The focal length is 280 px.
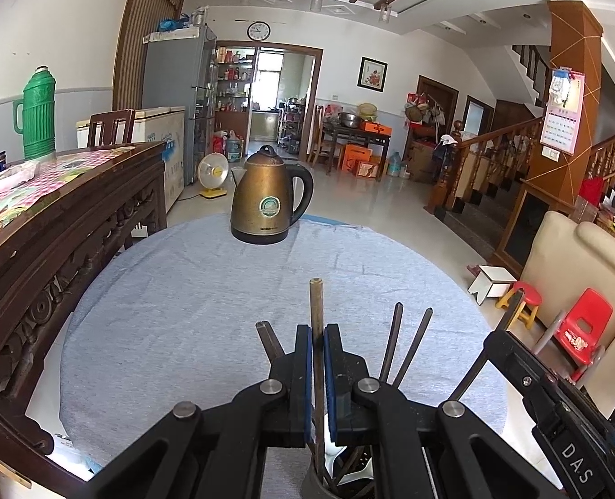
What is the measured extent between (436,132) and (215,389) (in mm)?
5448

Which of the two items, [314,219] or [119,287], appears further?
[314,219]

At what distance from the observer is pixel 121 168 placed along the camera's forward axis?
55.5 centimetres

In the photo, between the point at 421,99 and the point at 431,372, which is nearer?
the point at 431,372

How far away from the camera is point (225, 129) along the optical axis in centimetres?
400.6

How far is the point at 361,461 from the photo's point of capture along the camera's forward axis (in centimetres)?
18.8

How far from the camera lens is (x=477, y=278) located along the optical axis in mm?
1661

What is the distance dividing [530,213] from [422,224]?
3.913 ft

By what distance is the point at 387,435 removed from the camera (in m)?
0.055

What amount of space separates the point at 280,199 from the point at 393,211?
250.7 cm

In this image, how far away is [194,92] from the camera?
7.468ft

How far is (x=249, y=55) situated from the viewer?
3597 mm

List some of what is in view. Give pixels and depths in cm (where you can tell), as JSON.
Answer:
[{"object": "green thermos", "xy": [39, 114]}, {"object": "light brown chopstick", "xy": [316, 313], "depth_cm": 13.1}, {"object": "grey holder cup", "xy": [336, 495]}]

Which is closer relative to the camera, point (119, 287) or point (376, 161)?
point (119, 287)

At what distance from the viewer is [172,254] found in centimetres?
58.8

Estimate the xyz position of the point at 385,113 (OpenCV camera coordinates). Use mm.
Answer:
(1340, -2385, 4271)

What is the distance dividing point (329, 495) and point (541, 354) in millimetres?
1849

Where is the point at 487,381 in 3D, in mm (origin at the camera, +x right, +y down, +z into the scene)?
(321, 231, 372)
